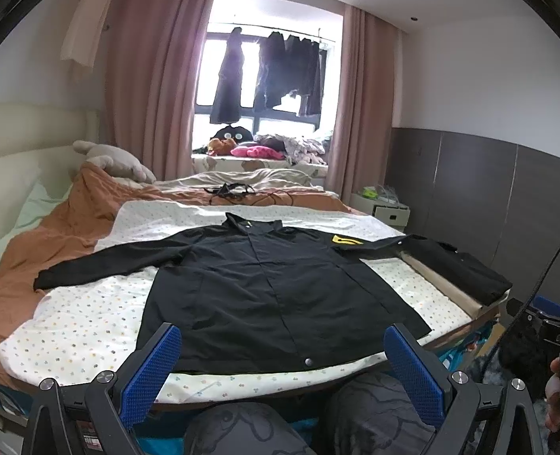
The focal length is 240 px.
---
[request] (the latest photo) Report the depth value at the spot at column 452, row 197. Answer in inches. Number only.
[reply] 59.3
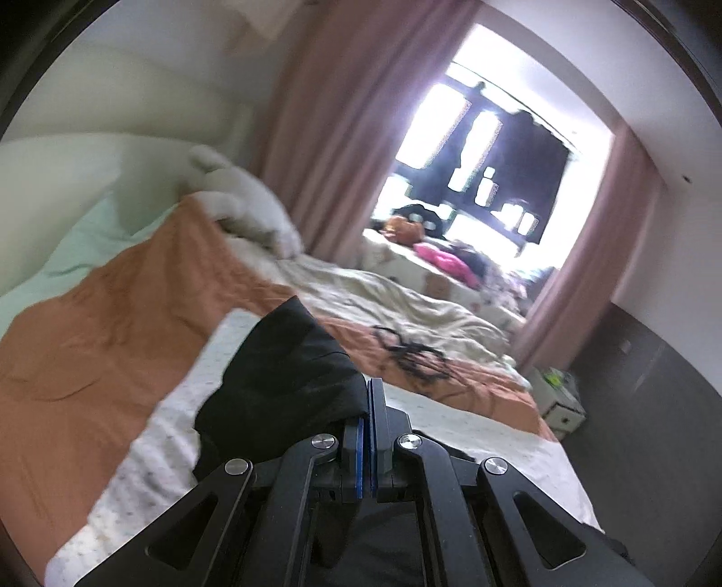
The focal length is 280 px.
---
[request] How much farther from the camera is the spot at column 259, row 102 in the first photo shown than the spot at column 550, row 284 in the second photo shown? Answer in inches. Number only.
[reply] 33.3
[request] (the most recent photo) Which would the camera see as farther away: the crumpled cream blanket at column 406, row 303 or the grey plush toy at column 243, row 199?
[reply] crumpled cream blanket
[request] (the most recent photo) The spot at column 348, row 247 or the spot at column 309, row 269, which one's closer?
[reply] spot at column 309, row 269
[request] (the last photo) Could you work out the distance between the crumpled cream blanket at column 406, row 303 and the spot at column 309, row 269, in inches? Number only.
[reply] 17.1
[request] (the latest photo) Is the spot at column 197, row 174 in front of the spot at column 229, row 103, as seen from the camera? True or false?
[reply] True
